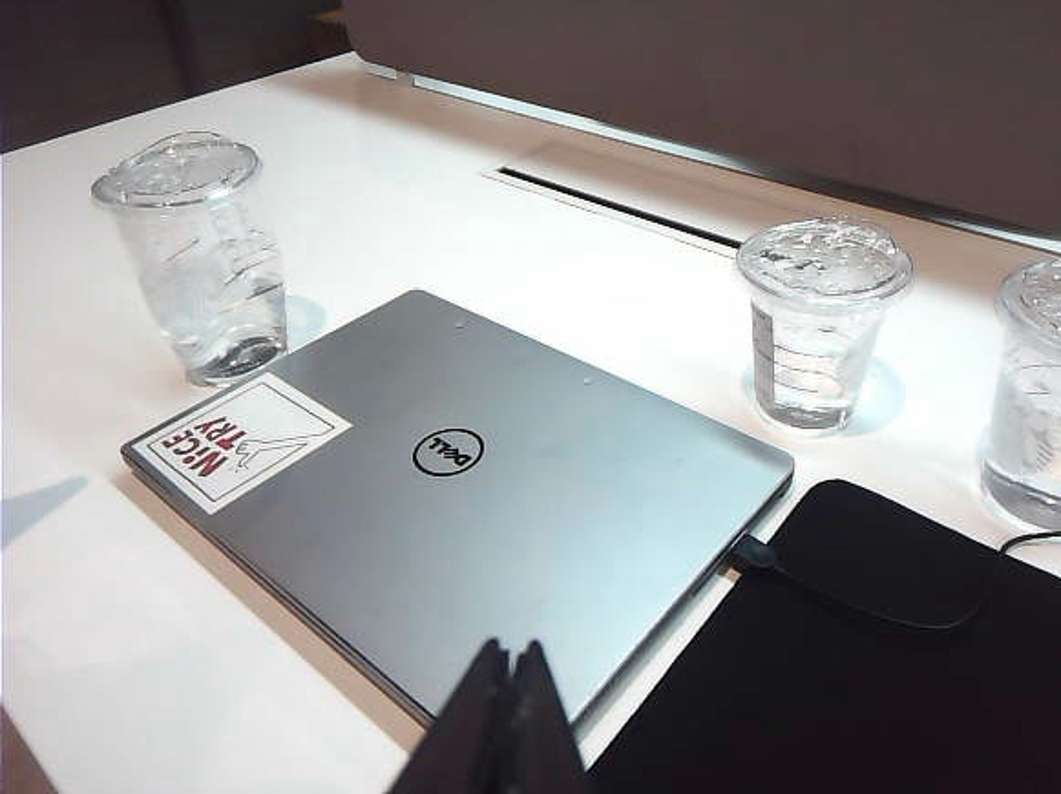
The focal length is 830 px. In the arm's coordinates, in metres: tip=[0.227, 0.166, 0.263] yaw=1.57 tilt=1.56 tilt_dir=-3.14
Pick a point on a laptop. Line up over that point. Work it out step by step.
Laptop: pixel (435, 482)
Spot straight below the gripper: below the picture
Offset right in the picture ≈ -0.087 m
Offset up in the picture ≈ 0.282 m
Picture right, in the arm's axes = (cos(yaw), sin(yaw)) = (cos(1.57), sin(1.57)) = (0.001, 1.000)
Picture up, in the arm's axes = (-sin(yaw), cos(yaw)) = (-1.000, 0.001)
Move = offset right × picture right + offset up × picture up = -0.087 × (0.001, 1.000) + 0.282 × (-1.000, 0.001) = (-0.282, -0.087) m
New position = tip + move = (0.227, 0.166) + (-0.282, -0.087) = (-0.055, 0.079) m
Distance to move = √((-0.282)² + (-0.087)²) = 0.295 m
Lined up already (within 0.02 m)? 0.295 ≥ 0.02, so no
